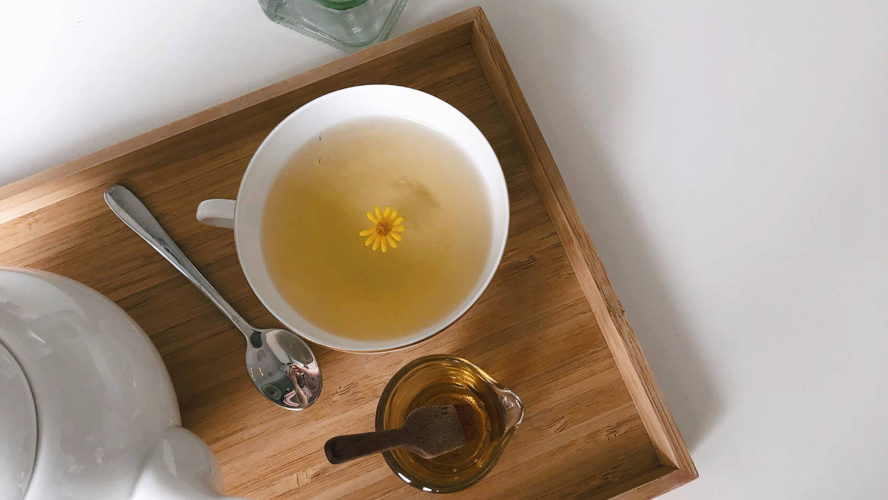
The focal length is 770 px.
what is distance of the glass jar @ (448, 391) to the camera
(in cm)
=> 34.1 centimetres
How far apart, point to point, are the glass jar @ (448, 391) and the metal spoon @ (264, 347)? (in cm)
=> 8.2 centimetres
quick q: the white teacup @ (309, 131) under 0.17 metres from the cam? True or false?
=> false
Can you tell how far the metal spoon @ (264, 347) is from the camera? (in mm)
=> 330 millimetres
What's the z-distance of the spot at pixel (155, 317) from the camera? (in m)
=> 0.338 metres
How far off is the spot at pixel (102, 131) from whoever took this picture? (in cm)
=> 37.5 centimetres
